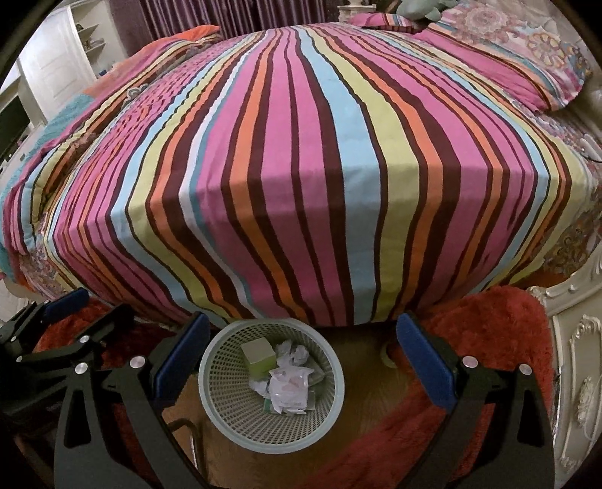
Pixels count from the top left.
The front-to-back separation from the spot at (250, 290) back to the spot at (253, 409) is 14 cm.
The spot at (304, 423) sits 40 cm from the camera.
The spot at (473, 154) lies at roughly 18 cm from the camera.
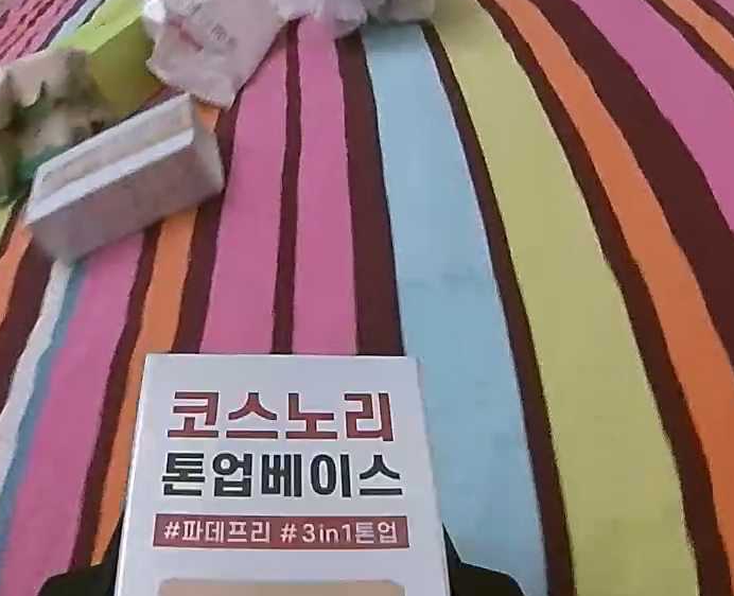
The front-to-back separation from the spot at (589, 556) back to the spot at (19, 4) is 54 cm.
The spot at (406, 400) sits 11 cm from the camera.
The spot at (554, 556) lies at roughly 14 cm from the camera.
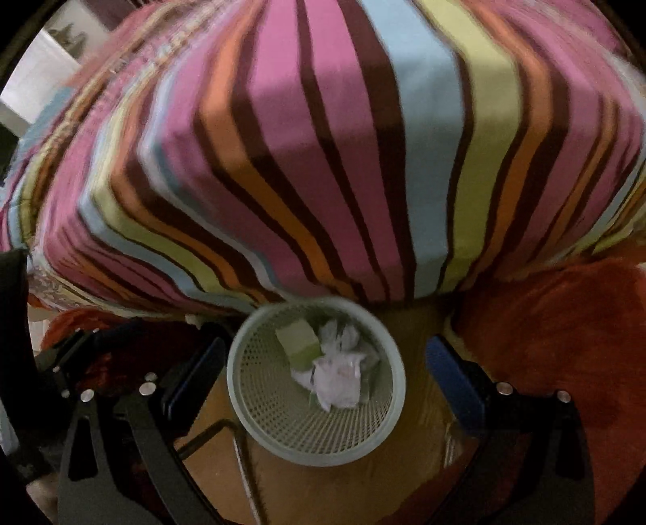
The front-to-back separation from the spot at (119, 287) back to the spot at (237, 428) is 30 cm.
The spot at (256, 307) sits 37 cm from the camera.
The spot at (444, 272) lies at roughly 27 cm from the camera.
